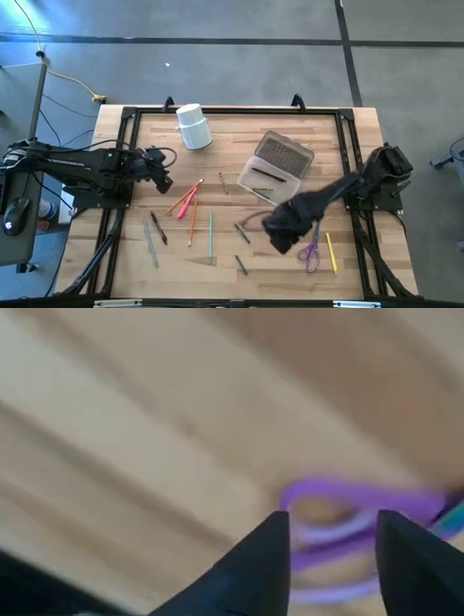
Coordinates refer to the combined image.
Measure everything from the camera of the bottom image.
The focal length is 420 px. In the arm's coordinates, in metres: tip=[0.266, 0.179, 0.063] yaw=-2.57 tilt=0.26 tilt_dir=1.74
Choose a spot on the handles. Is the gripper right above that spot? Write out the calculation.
Handles: at (353, 521)
Going straight down, the gripper lands at: (335, 401)
Error right in the image ≈ 0.013 m
Error up in the image ≈ -0.062 m
Image right, in the arm's axes = (cos(yaw), sin(yaw)) = (cos(-2.57), sin(-2.57)) = (-0.841, -0.541)
Image up, in the arm's axes = (-sin(yaw), cos(yaw)) = (0.541, -0.841)
Move = error right * image right + error up * image up = 0.013 * (-0.841, -0.541) + (-0.062) * (0.541, -0.841) = (-0.044, 0.045) m
New position = tip + move = (0.266, 0.179) + (-0.044, 0.045) = (0.222, 0.224) m
Distance to move = sqrt((-0.044)^2 + 0.045^2) = 0.063 m
Lined up (within 0.02 m)? 0.063 >= 0.02, so no
